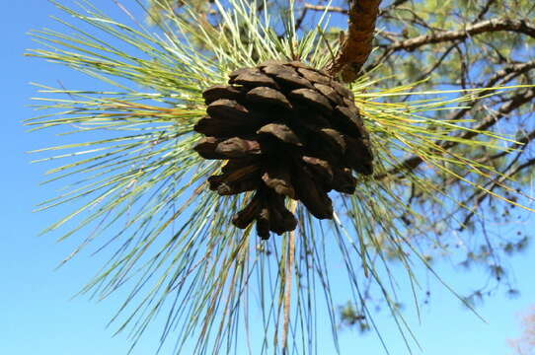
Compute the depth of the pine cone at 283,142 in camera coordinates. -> About 408 millimeters.
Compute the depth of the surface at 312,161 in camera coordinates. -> About 401 millimeters.
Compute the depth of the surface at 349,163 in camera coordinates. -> About 413 millimeters.
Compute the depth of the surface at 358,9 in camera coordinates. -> About 428 millimeters.
